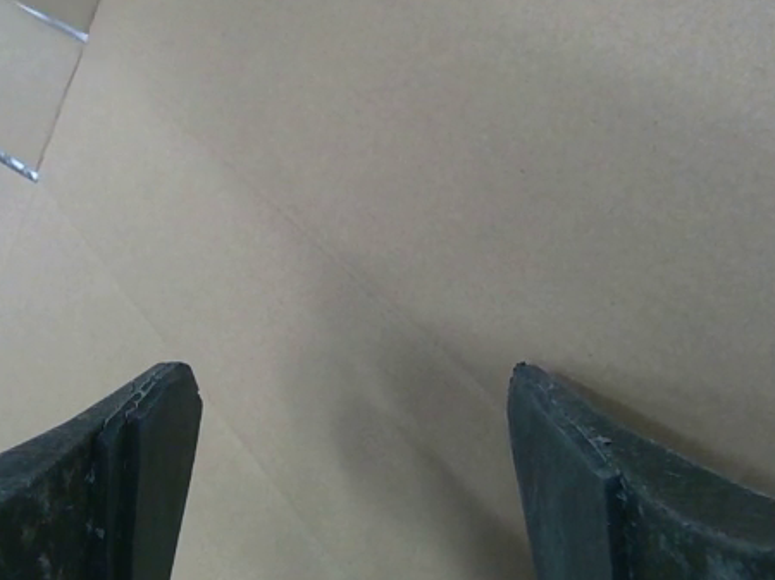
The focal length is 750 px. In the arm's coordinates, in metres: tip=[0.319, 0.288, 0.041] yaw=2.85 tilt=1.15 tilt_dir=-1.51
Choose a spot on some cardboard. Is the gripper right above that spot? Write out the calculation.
Cardboard: at (496, 117)
Where the gripper would land: (428, 382)
Offset right in the picture ~ 0.022 m
Offset up in the picture ~ 0.057 m
Picture right, in the arm's axes = (cos(yaw), sin(yaw)) = (cos(2.85), sin(2.85)) = (-0.958, 0.287)
Picture up, in the arm's axes = (-sin(yaw), cos(yaw)) = (-0.287, -0.958)
Move = offset right * picture right + offset up * picture up = 0.022 * (-0.958, 0.287) + 0.057 * (-0.287, -0.958) = (-0.037, -0.048) m
New position = tip + move = (0.319, 0.288) + (-0.037, -0.048) = (0.282, 0.240) m
Length of the move = sqrt((-0.037)**2 + (-0.048)**2) = 0.061 m
Lined up (within 0.02 m)? 0.061 >= 0.02, so no
